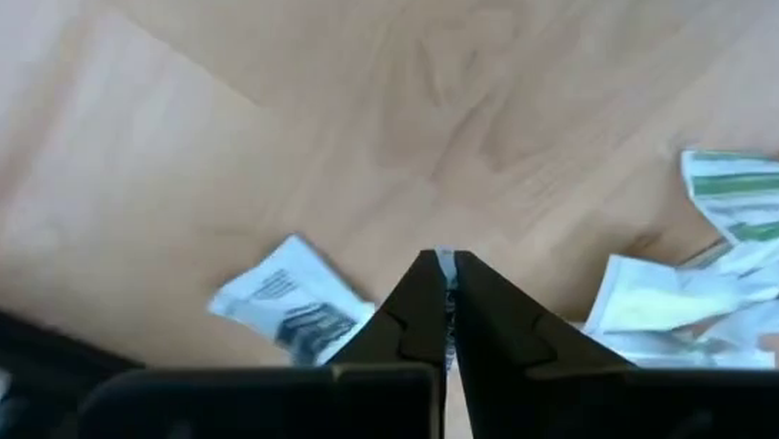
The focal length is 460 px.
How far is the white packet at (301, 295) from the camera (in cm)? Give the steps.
Physical size ≈ 3.5 cm
Endpoints: (264, 337), (328, 267)
Size in pixels = √((328 − 264)² + (337 − 267)²) = 95 px
Depth = focal length × physical size ÷ size in pixels = 460 × 3.5 ÷ 95 = 16.9 cm
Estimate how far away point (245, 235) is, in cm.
15.2
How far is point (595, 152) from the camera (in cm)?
14.6
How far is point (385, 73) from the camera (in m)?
0.128
